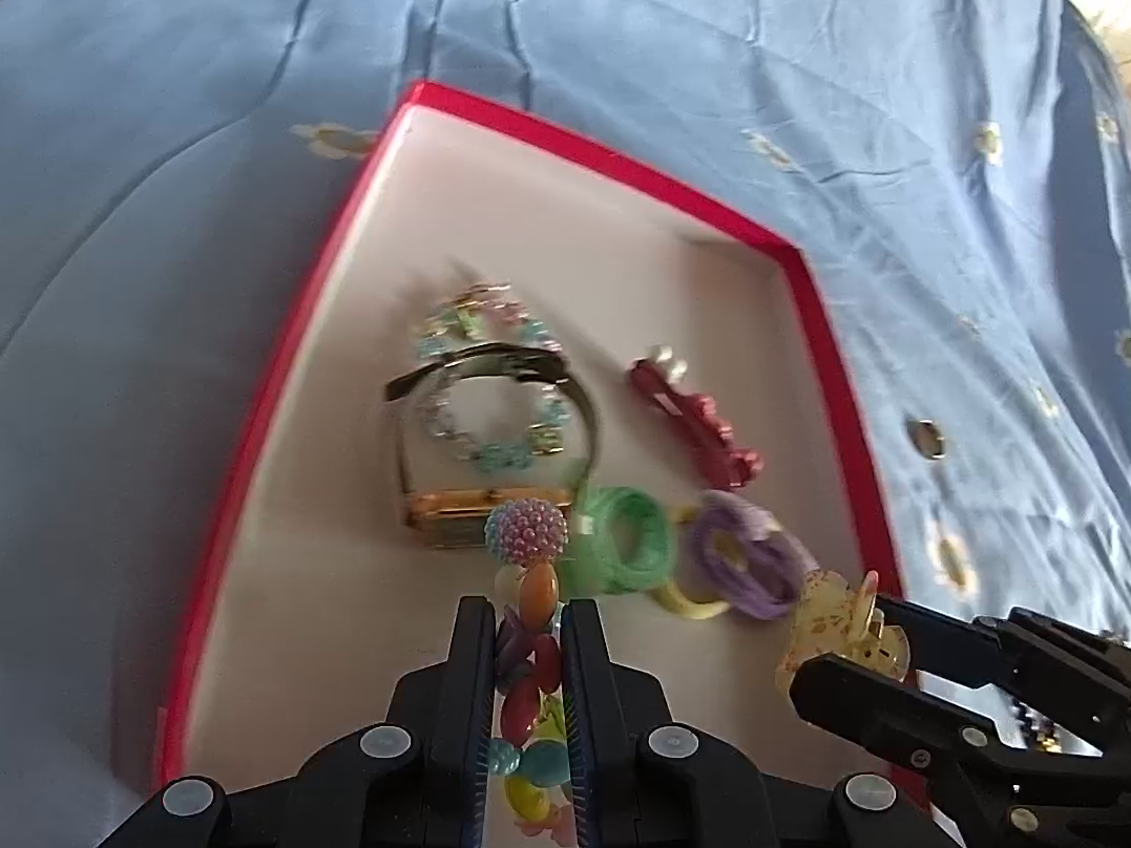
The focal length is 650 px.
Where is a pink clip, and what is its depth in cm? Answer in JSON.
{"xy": [726, 467], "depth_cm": 21.9}
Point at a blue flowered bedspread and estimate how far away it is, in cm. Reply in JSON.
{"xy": [67, 45], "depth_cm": 22.7}
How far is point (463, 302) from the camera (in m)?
0.22
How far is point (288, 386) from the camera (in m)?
0.17
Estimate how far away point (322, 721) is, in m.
0.14
